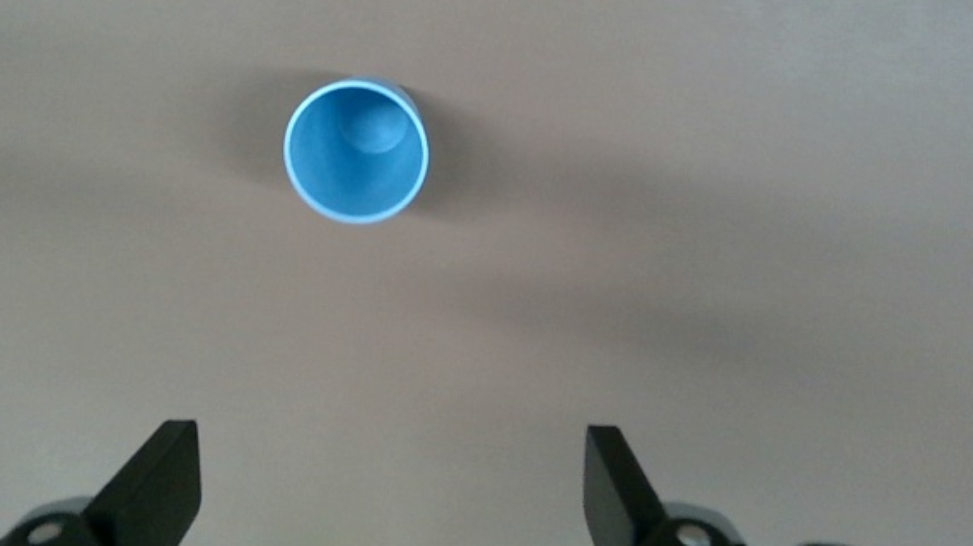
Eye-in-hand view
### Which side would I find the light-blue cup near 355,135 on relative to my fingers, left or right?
Left

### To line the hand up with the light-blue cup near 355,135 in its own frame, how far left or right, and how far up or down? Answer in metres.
Left 0.046 metres, up 0.069 metres

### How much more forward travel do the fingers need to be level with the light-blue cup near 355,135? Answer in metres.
0.306 metres

